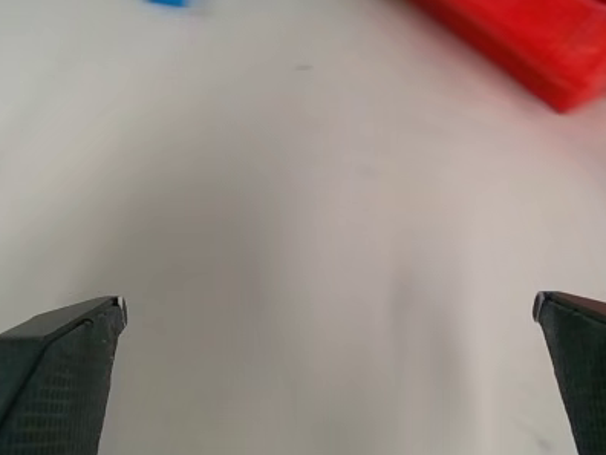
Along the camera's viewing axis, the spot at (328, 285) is 6.5 in out.
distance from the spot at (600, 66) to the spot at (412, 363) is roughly 4.9 in
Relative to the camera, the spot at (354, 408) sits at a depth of 5.6 in.
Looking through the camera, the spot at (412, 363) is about 6.0 in away.
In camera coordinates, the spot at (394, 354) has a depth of 6.0 in.
